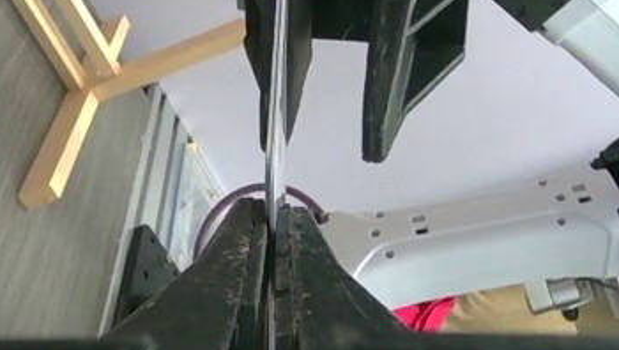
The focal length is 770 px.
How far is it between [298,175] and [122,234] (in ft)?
1.014

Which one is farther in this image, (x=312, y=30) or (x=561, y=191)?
(x=561, y=191)

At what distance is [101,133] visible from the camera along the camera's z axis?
1.996ft

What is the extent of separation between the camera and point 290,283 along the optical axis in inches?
3.92

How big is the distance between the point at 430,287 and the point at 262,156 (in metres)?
0.383

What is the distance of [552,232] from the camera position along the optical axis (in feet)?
1.563

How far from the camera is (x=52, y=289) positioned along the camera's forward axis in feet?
1.532

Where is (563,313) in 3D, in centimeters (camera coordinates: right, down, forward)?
(34.3, 18.7, 106.4)

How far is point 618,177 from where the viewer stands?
19.22 inches

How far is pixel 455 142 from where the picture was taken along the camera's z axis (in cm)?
85.1

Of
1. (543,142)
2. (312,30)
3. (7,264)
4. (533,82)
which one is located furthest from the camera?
(543,142)

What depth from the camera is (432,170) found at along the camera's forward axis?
0.873 meters

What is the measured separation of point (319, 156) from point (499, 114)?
200 millimetres

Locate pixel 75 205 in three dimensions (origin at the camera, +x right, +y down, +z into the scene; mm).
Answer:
(-163, 21, 527)

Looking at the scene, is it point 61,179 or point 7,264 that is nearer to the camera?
point 7,264

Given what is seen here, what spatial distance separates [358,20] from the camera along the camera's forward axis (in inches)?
10.08

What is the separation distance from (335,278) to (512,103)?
2.479 ft

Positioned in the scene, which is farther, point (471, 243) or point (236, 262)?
point (471, 243)

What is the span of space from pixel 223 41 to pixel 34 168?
0.162 m

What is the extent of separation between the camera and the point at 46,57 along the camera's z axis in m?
0.552

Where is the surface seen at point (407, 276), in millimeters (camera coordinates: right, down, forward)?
(61, 64, 492)

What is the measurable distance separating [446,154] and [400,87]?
66.9cm

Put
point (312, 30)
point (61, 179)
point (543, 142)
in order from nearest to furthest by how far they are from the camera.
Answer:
point (312, 30) < point (61, 179) < point (543, 142)
